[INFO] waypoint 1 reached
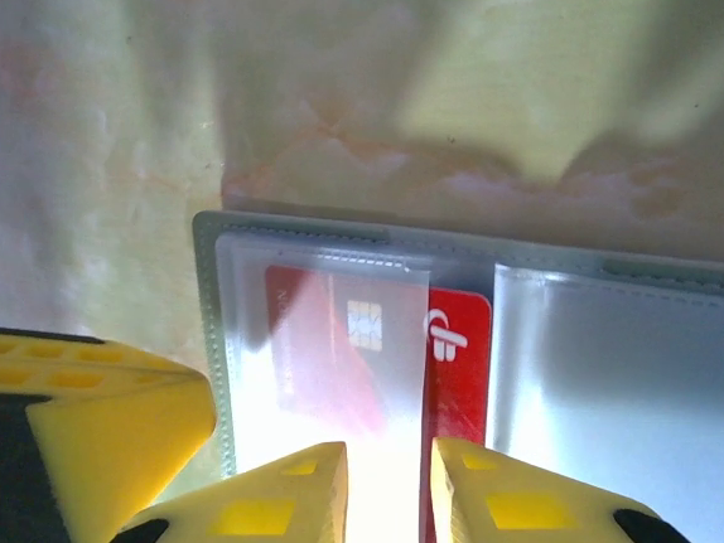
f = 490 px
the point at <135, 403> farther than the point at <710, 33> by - 4 centimetres.
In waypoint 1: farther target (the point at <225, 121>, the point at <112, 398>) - The point at <225, 121>.
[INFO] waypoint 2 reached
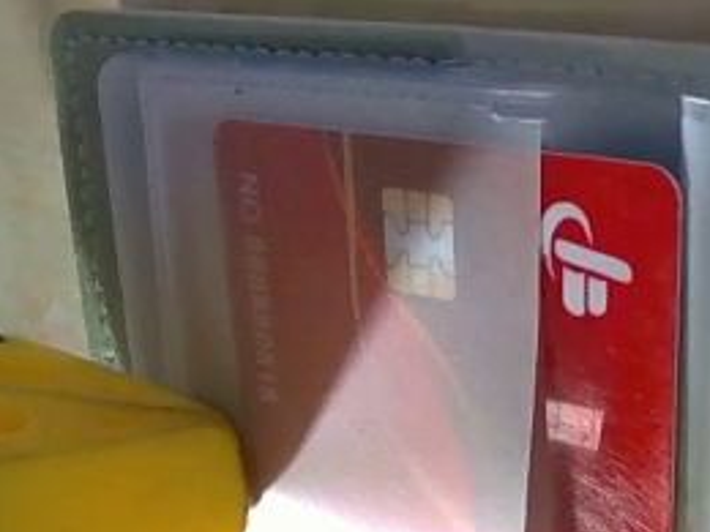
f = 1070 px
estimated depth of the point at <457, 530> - 11 centimetres.
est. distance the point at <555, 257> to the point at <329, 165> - 3 centimetres.
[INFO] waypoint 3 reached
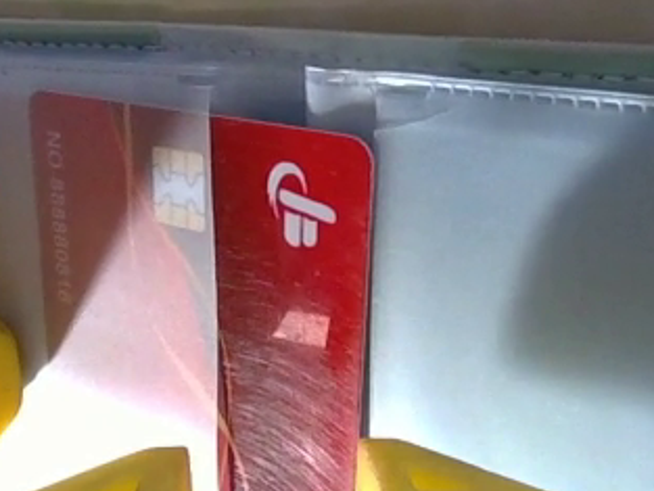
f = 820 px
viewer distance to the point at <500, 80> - 9 centimetres.
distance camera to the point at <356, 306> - 10 centimetres.
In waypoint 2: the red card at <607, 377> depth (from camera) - 10 centimetres.
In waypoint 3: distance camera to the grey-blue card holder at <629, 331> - 9 centimetres.
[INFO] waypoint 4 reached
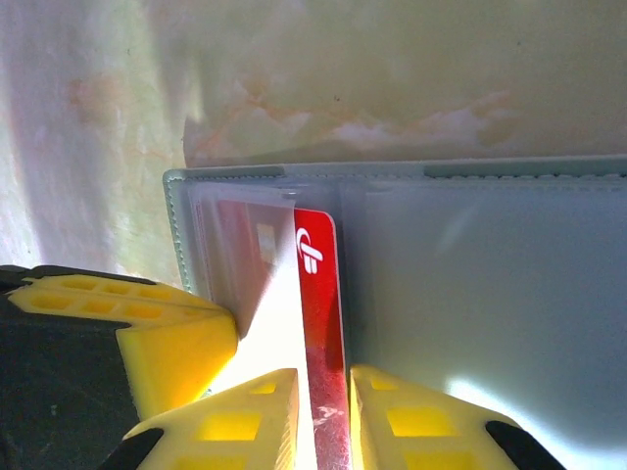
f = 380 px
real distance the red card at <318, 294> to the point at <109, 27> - 14 centimetres.
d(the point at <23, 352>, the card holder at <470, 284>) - 11 centimetres.
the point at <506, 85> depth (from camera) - 7 centimetres.
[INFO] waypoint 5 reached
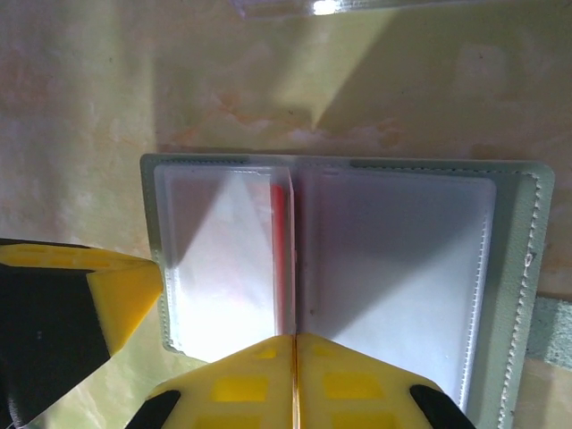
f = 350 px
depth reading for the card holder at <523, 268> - 10 centimetres.
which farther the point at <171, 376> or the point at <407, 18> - The point at <171, 376>.
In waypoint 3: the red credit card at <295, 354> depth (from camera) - 11 centimetres.
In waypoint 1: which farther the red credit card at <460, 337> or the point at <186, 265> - The point at <186, 265>.
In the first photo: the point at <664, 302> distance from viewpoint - 7 centimetres.
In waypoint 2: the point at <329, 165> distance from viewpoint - 11 centimetres.
